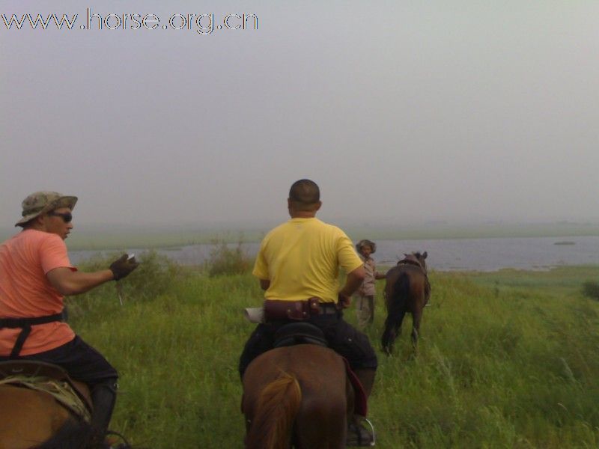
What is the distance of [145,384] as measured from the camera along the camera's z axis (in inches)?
243

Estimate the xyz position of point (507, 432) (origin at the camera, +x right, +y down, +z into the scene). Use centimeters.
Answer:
(159, 160, 468)

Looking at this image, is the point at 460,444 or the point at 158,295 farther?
the point at 158,295

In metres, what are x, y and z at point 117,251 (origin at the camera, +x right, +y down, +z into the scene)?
(-4.35, 0.65, 14.56)

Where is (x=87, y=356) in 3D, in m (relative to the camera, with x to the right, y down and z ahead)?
(-1.32, 0.82, 3.81)

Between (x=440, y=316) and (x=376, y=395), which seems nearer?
(x=376, y=395)

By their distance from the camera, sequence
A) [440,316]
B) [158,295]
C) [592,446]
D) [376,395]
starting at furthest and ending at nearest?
1. [158,295]
2. [440,316]
3. [376,395]
4. [592,446]

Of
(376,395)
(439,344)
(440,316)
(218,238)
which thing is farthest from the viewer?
(218,238)

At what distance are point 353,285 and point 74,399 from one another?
1949mm

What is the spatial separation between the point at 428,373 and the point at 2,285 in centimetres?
458

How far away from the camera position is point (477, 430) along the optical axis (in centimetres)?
500

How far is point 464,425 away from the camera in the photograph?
16.9 ft

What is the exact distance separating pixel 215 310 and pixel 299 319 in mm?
6432

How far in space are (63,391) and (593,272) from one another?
73.5 feet

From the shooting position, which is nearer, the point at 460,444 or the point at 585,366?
the point at 460,444

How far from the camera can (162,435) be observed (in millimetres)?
5152

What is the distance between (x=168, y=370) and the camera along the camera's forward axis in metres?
7.03

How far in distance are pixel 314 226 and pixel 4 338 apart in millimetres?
2046

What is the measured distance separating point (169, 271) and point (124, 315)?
303 centimetres

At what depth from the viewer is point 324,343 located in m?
4.04

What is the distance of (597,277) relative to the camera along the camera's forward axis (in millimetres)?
19000

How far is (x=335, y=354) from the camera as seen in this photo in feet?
12.9

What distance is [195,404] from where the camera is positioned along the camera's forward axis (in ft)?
18.9
